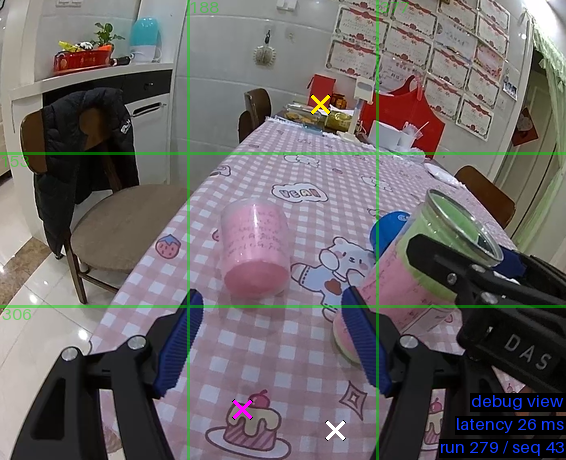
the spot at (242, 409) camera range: 13 centimeters
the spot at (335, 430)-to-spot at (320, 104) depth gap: 92 centimeters
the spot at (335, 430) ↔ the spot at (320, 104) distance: 117 centimeters
